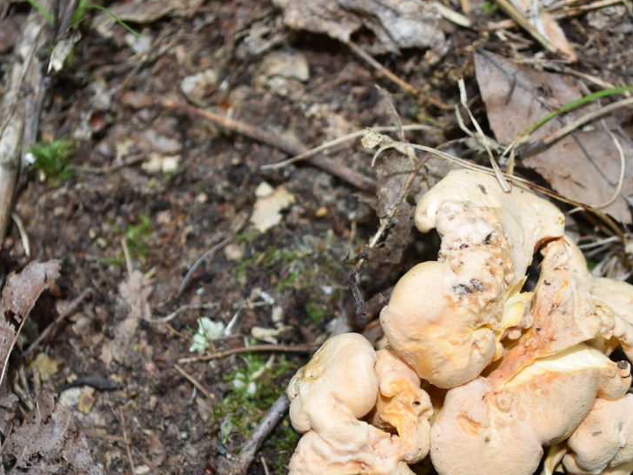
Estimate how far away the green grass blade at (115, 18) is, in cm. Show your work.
Edges: (90, 22), (151, 18)
True size ~ 3.3 cm
Apparent size = sqrt((151 - 90)**2 + (22 - 18)**2) = 61 px
Focal length ~ 1050 px
Depth = focal length * true size / apparent size = 1050 * 3.3 / 61 = 56.8 cm
